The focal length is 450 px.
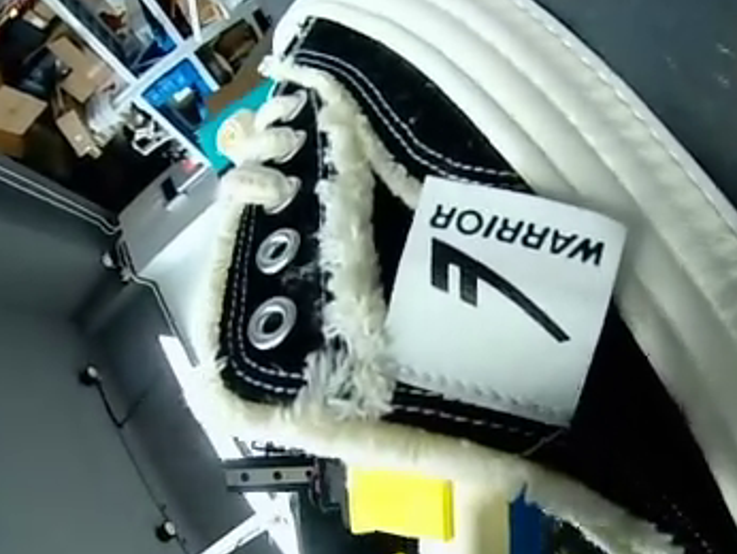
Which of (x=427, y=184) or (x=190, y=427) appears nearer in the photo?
(x=427, y=184)

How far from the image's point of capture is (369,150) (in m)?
0.101

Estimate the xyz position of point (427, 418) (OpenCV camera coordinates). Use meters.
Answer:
(0.010, 0.024, 0.073)

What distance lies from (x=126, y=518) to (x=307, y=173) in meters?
3.144

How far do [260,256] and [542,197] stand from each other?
2.47 inches

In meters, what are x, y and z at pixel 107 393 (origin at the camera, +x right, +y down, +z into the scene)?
(-2.060, 0.723, 2.973)

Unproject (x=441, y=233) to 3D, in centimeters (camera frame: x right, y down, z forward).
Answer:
(1.3, -0.8, 7.8)

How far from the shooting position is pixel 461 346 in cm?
7.3

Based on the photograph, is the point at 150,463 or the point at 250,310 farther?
the point at 150,463

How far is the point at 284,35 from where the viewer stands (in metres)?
0.138

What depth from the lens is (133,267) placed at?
326.8 cm

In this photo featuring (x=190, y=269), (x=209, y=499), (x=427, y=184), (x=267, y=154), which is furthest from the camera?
(x=190, y=269)

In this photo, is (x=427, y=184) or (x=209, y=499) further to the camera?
(x=209, y=499)

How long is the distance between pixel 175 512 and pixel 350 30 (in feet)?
11.252

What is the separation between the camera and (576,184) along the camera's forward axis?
7.3 centimetres

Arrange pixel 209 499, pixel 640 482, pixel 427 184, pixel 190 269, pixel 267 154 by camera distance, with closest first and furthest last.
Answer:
1. pixel 640 482
2. pixel 427 184
3. pixel 267 154
4. pixel 209 499
5. pixel 190 269

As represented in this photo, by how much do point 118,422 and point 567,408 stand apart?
3.602 meters

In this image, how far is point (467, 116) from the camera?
8.6 centimetres

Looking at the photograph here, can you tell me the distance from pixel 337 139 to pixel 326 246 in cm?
2.8

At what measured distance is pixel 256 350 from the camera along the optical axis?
3.54 inches

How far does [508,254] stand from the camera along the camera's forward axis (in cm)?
7.2

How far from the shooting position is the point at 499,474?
0.219 ft

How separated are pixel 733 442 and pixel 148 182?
3926mm
